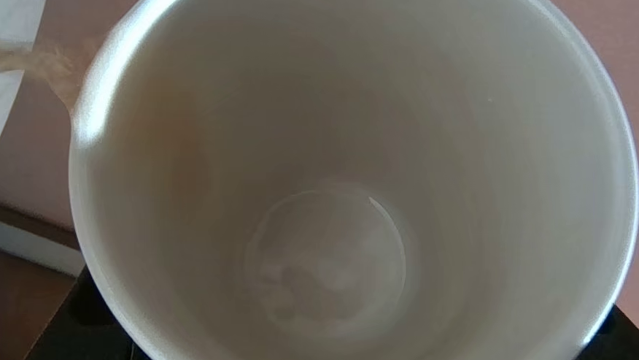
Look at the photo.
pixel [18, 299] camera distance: 552 millimeters
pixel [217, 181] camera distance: 112 millimeters
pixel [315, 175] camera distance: 131 millimeters
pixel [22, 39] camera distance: 254 millimeters
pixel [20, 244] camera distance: 543 millimeters
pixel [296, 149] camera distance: 121 millimeters
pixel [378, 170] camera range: 125 millimeters
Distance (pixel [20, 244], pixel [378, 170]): 571 millimeters
